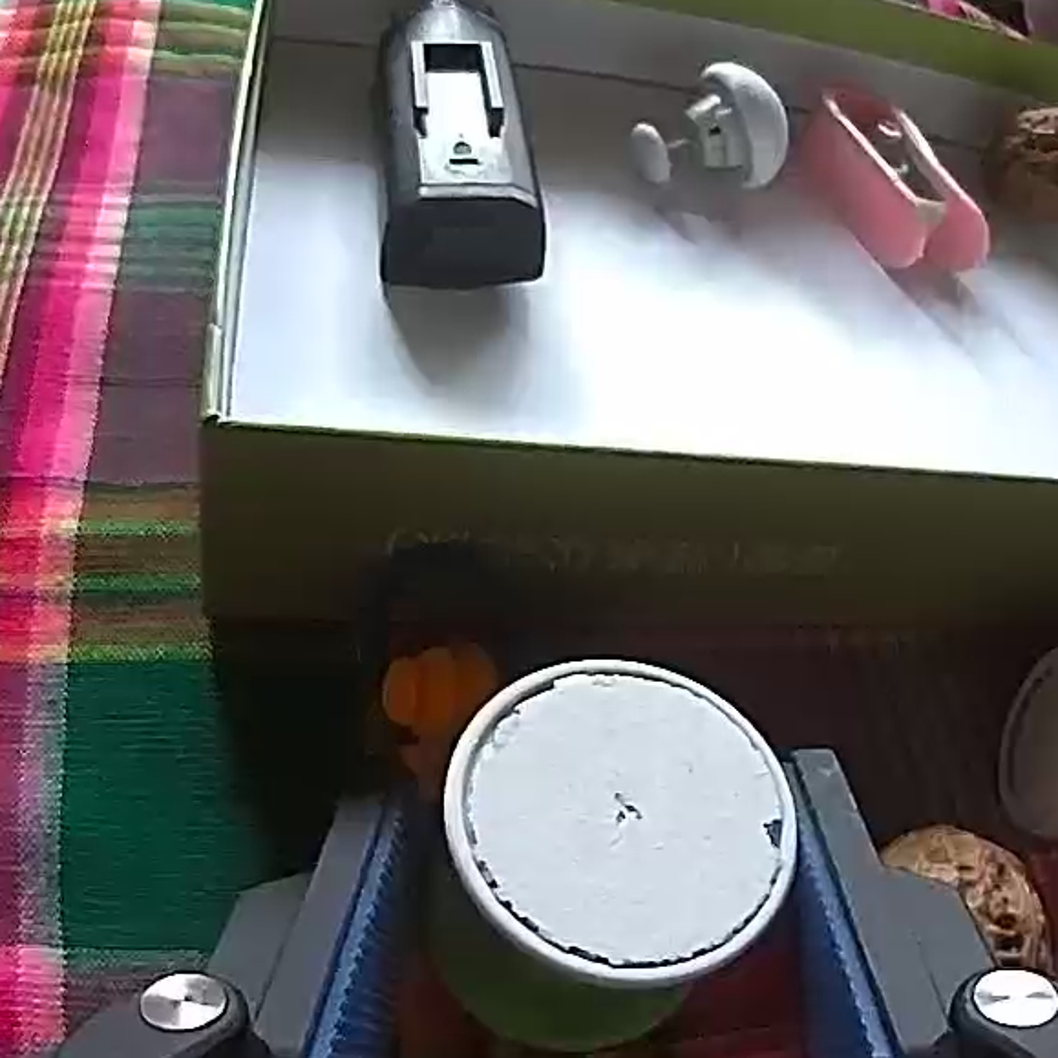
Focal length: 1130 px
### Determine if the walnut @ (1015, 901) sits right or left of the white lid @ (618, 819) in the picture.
Right.

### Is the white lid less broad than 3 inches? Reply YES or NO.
YES.

